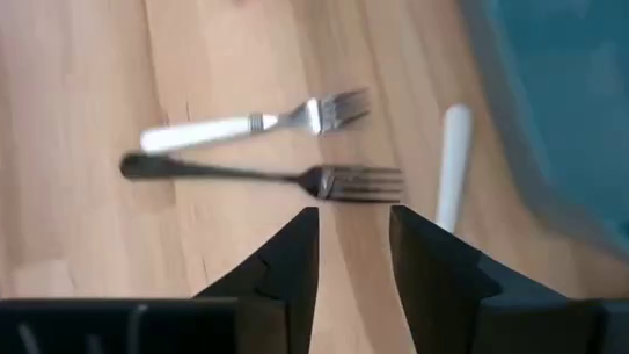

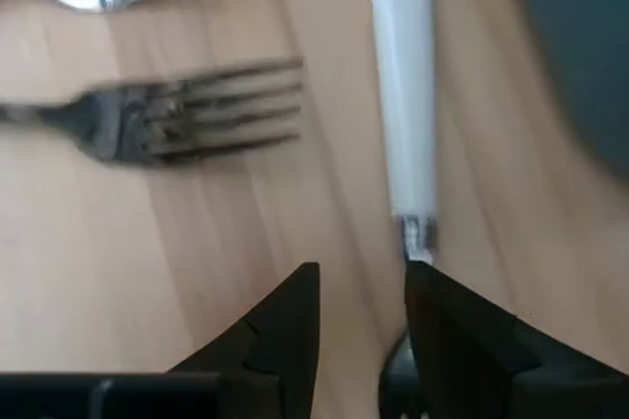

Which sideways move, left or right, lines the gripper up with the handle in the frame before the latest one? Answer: left
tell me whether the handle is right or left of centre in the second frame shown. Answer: right
